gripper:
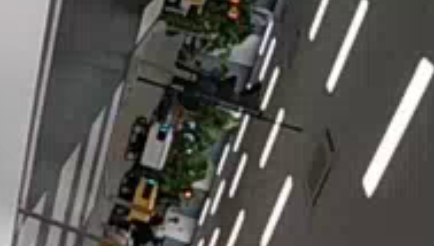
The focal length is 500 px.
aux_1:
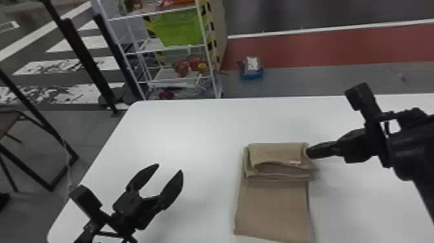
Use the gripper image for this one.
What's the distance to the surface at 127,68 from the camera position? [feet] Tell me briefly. It's roughly 20.3 ft from the lens.
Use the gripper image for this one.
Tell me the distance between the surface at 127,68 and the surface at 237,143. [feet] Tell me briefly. roughly 11.4 ft
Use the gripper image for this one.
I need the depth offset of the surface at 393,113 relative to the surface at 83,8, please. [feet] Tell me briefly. That's about 3.0 ft.
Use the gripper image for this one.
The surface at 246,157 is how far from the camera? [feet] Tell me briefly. Looks like 29.8 ft.
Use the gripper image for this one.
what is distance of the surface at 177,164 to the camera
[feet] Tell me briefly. It's 29.2 ft away.
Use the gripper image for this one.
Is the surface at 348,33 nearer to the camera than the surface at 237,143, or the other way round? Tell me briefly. the surface at 348,33
